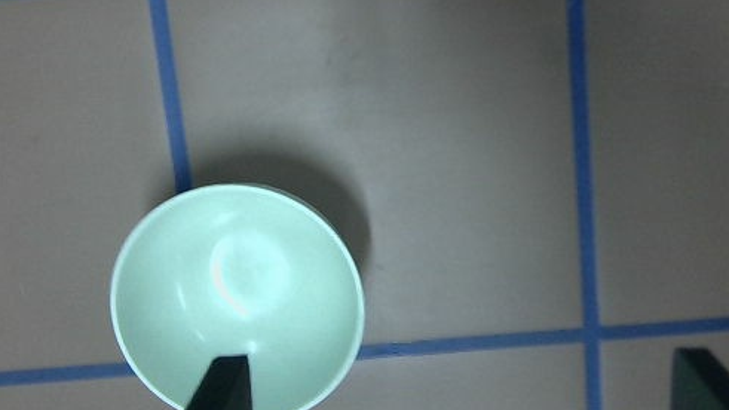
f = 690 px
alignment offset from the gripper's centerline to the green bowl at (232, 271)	11.7 cm left; 6.3 cm down
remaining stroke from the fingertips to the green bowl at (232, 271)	24.8 cm
